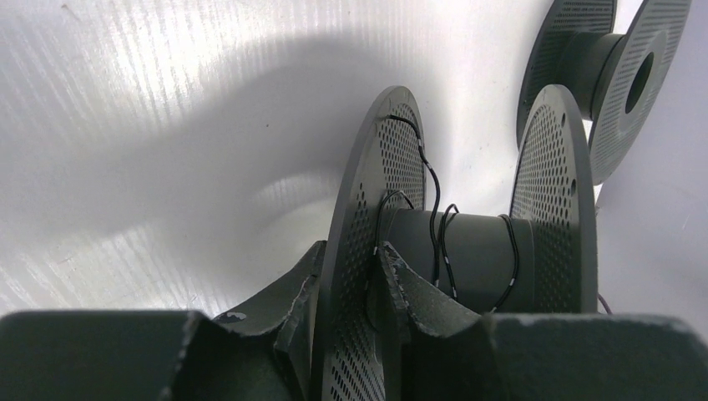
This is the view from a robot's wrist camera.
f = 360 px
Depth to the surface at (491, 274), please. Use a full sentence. By my estimate, the surface at (491, 274) is 6.1 in from the camera.
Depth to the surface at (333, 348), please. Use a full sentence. By my estimate, the surface at (333, 348) is 4.3 in from the camera.
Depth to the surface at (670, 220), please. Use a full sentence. By my estimate, the surface at (670, 220) is 27.8 in from the camera.
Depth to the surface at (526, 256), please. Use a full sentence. By my estimate, the surface at (526, 256) is 6.1 in from the camera.
